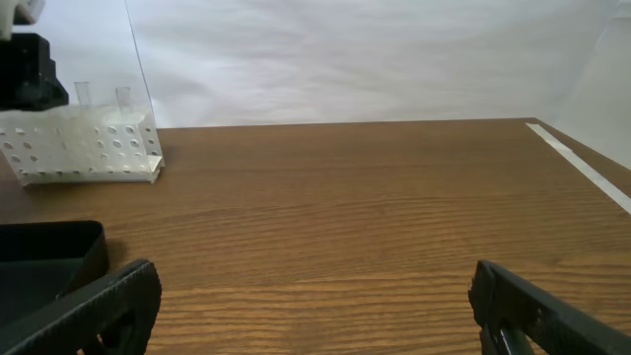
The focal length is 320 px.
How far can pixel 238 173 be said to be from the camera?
47.8cm

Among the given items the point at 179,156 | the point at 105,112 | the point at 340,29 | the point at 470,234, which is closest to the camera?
the point at 470,234

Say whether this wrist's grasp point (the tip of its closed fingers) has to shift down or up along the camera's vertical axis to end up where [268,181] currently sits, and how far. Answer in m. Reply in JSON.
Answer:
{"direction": "up", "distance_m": 0.028}

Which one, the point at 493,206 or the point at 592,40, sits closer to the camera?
the point at 493,206

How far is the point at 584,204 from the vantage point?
0.43 metres

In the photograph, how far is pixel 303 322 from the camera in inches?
10.82

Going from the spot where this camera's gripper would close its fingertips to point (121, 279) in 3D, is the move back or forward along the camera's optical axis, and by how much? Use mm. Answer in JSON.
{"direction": "back", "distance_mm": 17}

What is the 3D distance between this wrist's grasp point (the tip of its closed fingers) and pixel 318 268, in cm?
23.6

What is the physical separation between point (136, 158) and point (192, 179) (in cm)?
7.7

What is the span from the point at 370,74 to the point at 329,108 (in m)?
0.10

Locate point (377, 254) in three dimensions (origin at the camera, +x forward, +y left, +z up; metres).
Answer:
(0.345, -0.065, -0.079)

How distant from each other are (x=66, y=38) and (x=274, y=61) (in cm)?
33.0

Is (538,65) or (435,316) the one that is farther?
(538,65)

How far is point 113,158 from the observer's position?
0.43m

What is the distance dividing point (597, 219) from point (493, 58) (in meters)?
0.35

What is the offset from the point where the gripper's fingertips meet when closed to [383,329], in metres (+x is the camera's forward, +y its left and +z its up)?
(0.174, -0.056, -0.097)

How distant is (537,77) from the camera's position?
63.9 centimetres

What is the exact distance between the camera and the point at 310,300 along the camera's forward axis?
0.965 ft

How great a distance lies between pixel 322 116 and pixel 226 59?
20.4cm

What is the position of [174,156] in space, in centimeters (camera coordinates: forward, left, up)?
(51.6, 22.8, 4.0)

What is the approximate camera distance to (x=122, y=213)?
392 millimetres

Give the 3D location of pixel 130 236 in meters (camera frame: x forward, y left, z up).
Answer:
(0.358, 0.207, -0.062)

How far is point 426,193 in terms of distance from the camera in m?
0.44

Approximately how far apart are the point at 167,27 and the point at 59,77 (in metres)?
0.21

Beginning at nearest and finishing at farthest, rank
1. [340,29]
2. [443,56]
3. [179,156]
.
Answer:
[179,156]
[340,29]
[443,56]

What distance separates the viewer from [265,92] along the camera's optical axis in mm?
593

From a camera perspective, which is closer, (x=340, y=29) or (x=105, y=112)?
(x=105, y=112)
